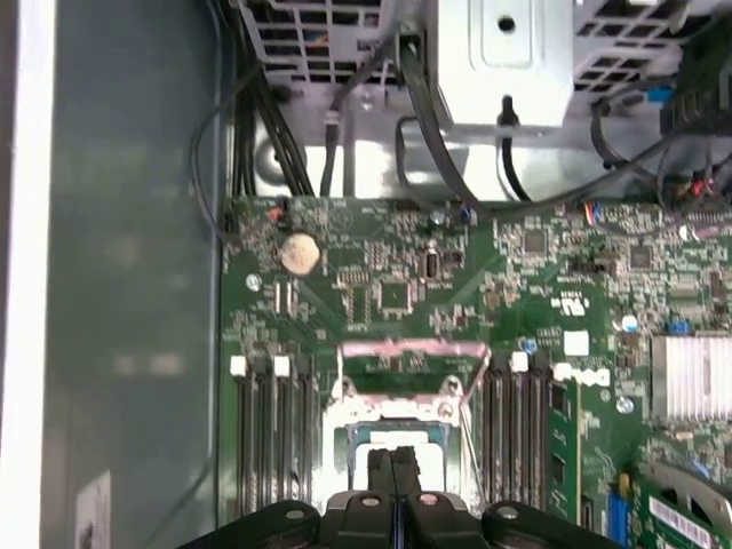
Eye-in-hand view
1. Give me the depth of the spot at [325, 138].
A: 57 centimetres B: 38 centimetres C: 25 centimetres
C
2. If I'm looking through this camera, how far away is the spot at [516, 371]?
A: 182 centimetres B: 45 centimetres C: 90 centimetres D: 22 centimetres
D
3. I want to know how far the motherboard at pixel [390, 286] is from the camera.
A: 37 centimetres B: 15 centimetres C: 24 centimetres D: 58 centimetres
C
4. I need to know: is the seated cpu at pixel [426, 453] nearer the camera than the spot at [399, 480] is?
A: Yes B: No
B
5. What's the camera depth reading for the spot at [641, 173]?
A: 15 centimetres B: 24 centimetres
B
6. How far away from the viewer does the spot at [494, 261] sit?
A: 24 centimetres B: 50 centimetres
A
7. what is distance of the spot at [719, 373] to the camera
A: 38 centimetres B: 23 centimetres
B
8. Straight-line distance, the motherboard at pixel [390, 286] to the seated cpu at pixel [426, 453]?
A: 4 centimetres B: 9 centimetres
B
